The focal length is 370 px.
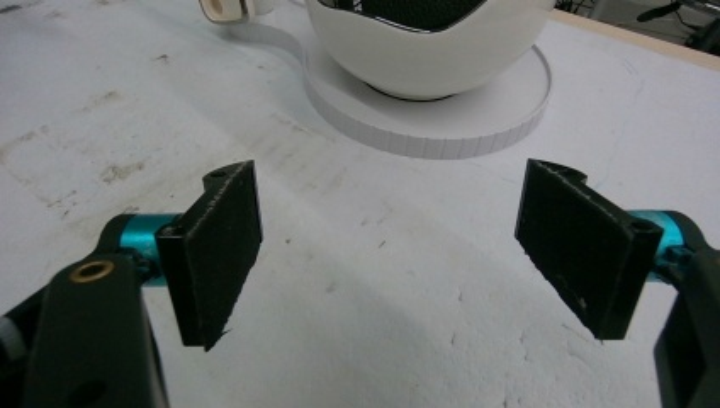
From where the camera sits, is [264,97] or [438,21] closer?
[438,21]

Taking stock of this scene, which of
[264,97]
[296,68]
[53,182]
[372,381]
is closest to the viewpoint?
[372,381]

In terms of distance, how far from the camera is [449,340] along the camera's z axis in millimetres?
148

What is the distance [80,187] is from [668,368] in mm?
241

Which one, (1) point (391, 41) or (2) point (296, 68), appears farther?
(2) point (296, 68)

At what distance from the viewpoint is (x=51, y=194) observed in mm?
189

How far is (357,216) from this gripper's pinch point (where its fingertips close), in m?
0.07

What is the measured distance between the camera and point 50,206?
0.18 m

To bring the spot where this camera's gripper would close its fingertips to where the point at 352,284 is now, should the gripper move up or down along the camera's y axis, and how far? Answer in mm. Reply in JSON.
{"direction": "down", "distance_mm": 29}

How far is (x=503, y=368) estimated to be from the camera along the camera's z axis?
0.464 ft

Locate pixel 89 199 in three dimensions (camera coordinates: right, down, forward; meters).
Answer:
(-0.138, -0.002, 0.187)

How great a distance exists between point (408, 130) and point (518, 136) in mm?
69

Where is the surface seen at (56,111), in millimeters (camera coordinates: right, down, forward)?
(-191, -58, 231)

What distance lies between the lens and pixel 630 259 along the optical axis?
70 mm

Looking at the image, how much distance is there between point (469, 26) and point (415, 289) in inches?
4.58

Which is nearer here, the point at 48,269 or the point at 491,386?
the point at 491,386

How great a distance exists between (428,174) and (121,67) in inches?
9.17

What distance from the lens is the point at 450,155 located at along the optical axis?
0.21 metres

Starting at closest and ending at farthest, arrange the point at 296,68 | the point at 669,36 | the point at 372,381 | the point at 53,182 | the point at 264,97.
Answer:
the point at 372,381 < the point at 53,182 < the point at 264,97 < the point at 296,68 < the point at 669,36

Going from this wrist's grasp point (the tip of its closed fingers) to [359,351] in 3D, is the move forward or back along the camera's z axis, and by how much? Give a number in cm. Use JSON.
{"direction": "forward", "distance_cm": 3.2}

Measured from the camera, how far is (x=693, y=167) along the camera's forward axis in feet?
0.69

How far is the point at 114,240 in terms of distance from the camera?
2.89 inches

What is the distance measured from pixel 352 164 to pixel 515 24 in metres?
0.10

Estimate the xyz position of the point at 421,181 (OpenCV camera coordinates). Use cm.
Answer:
(3.4, -1.2, 20.0)

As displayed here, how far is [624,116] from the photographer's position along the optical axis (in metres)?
0.24

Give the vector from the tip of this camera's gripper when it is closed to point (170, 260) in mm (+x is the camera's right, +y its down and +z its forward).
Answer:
(-42, 4, -48)
